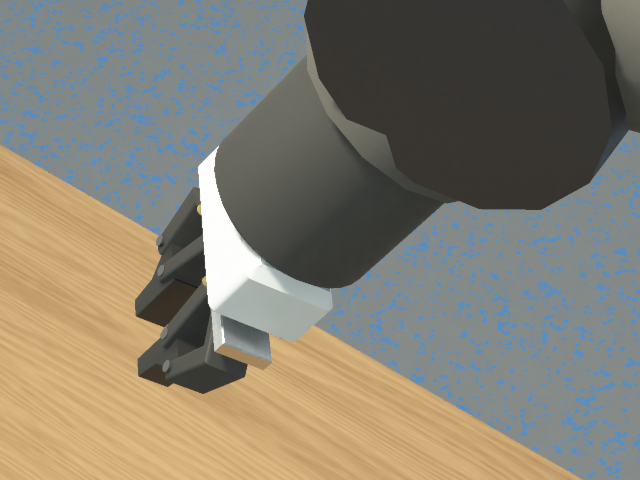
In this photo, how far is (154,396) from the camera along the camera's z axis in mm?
1142

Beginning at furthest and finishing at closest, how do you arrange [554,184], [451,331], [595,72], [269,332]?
[451,331]
[269,332]
[554,184]
[595,72]

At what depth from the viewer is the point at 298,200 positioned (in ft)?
2.177

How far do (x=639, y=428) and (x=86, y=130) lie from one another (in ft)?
2.662

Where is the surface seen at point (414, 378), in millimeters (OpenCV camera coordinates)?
(105, 154, 2217)

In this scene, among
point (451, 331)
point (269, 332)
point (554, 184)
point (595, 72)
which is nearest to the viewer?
point (595, 72)

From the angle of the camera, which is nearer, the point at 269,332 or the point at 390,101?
the point at 390,101

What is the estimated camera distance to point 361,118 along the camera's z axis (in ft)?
2.081

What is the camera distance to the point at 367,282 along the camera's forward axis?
2323mm

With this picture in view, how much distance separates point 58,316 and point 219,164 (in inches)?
20.43

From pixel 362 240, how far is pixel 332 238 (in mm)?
10

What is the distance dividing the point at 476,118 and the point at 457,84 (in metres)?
0.013

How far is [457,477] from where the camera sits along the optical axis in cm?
109.6

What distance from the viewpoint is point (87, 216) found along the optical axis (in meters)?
1.249

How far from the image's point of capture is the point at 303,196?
66.2 cm

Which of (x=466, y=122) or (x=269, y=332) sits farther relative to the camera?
(x=269, y=332)

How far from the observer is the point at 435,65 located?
0.602 m

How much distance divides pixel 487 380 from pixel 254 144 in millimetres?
1564

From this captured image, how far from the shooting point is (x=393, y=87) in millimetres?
618

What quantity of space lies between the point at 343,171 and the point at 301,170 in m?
0.015

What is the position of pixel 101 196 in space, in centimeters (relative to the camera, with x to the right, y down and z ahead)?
(-26.6, -5.3, 243.5)

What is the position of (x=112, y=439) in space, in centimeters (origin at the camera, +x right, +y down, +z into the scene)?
(-11.6, 11.2, 112.0)
